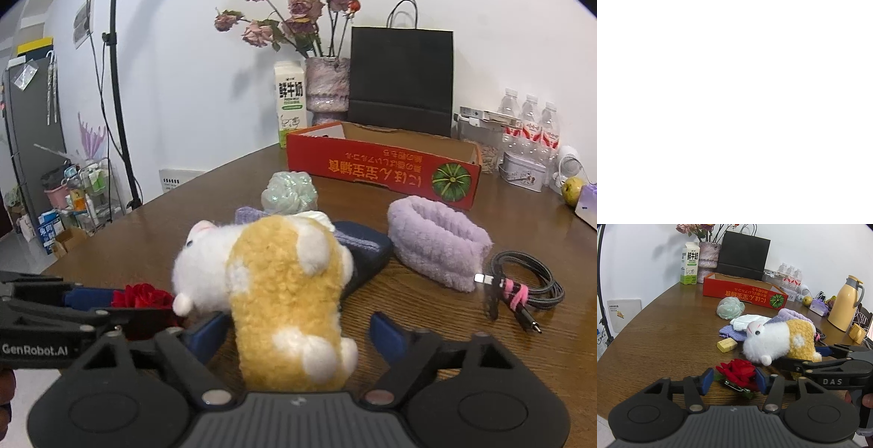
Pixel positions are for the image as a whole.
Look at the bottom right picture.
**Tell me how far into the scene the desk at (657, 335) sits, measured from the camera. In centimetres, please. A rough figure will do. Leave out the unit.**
22

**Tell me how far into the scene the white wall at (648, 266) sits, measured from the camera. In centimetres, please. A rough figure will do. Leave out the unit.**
62

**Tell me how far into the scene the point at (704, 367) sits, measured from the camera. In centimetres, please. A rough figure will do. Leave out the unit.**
19

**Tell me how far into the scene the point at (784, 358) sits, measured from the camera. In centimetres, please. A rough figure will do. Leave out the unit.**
17

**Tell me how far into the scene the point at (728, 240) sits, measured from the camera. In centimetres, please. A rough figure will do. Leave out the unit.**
53

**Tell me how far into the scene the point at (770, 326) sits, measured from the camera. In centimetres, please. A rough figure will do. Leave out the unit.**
18

